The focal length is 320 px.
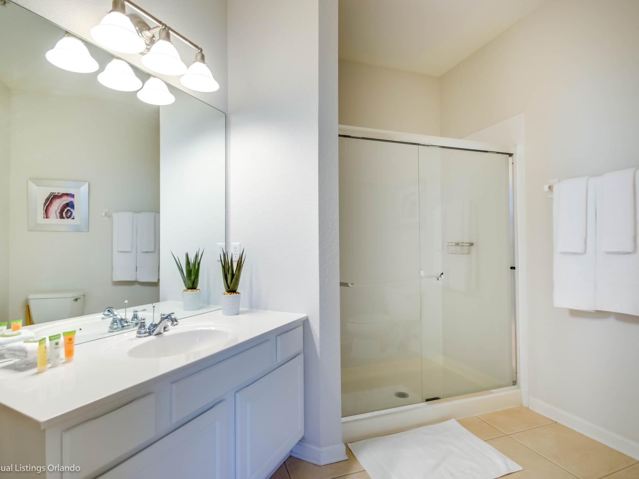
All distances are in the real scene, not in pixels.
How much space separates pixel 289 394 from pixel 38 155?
4.55 feet

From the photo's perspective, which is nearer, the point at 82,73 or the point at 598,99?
the point at 82,73

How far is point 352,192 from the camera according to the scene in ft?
6.37

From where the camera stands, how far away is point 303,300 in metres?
1.68

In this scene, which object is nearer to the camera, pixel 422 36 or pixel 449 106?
pixel 422 36

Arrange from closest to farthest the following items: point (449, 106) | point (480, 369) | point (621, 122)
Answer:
point (621, 122), point (480, 369), point (449, 106)

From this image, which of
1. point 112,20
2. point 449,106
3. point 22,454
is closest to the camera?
point 22,454

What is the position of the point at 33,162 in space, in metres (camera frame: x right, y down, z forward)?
(-0.98, -0.26, 1.08)

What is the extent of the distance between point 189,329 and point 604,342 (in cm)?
223

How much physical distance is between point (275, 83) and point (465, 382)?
7.54ft

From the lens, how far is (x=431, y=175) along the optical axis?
2137 mm

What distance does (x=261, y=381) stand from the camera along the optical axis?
1.32 meters

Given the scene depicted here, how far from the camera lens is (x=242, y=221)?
186cm

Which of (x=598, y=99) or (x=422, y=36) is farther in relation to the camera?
(x=422, y=36)

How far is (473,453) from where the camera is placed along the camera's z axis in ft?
5.55

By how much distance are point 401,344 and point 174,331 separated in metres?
1.37

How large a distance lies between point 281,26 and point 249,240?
1211 mm

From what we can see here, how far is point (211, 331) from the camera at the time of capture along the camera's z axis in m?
1.46

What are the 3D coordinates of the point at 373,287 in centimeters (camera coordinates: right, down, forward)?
(34, 30, 199)

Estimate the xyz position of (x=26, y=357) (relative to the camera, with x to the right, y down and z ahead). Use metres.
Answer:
(-0.86, 0.35, 0.93)

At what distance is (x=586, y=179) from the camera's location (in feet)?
5.83

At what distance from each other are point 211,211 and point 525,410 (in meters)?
2.46

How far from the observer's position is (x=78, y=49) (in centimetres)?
122
